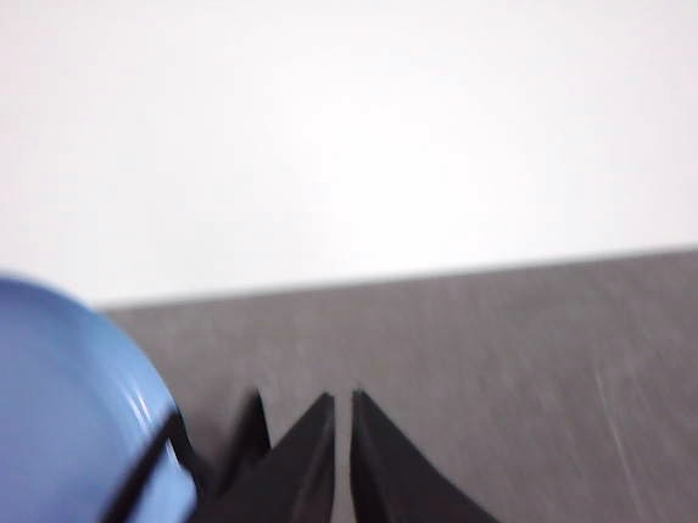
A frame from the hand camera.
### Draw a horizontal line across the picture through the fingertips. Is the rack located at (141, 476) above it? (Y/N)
N

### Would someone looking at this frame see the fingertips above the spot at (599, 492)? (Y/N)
Y

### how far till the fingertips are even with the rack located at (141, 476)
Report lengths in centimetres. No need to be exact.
13 cm

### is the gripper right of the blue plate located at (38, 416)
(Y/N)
Y

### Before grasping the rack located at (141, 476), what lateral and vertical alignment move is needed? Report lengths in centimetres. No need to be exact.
left 11 cm, down 13 cm

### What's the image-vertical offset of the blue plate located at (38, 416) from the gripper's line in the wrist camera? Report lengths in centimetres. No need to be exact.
down 12 cm

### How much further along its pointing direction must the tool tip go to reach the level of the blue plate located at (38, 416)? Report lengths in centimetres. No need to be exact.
17 cm

